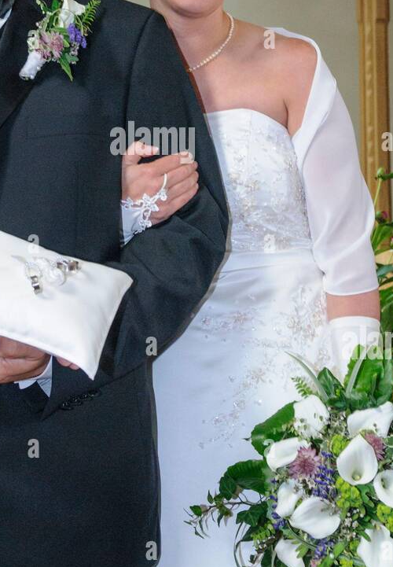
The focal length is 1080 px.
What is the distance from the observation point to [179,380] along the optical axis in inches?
94.9

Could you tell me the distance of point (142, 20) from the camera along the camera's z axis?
5.96 ft

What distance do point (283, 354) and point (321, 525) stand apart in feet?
2.14

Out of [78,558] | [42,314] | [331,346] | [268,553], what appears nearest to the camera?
[42,314]

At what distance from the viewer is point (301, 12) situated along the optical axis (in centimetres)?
944

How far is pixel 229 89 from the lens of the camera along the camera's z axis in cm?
254

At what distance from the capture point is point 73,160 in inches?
65.3

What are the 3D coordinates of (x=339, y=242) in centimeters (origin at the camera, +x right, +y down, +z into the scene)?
(33, -9, 248)

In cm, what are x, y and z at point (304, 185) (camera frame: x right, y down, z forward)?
(25, -23, 254)

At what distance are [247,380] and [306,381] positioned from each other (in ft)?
1.21

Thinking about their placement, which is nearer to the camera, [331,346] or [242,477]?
[242,477]

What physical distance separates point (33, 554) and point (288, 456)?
49cm

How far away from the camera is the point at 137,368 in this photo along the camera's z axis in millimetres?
1757

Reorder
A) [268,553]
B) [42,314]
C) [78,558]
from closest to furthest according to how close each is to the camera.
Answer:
[42,314], [78,558], [268,553]

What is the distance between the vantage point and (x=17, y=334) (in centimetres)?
138

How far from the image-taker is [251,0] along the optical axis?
9.35 meters

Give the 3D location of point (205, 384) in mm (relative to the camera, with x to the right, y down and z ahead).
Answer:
(19, 220, 2414)

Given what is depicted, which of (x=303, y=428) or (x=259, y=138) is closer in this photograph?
(x=303, y=428)

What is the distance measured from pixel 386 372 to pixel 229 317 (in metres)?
0.58

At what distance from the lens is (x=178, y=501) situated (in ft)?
7.69

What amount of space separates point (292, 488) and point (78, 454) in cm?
40

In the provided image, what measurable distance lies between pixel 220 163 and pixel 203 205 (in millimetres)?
746
